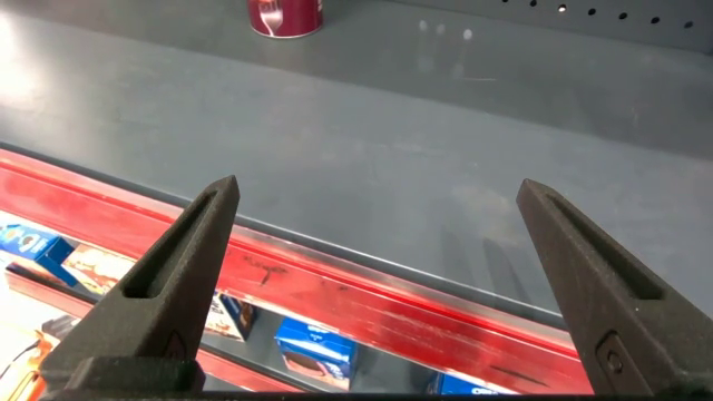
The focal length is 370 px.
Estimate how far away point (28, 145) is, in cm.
24.9
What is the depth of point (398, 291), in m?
0.191
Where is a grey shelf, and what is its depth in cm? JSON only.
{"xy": [447, 123], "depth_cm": 27.6}
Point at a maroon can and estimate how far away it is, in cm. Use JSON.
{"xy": [283, 17], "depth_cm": 34.1}
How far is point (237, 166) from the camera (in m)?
0.241
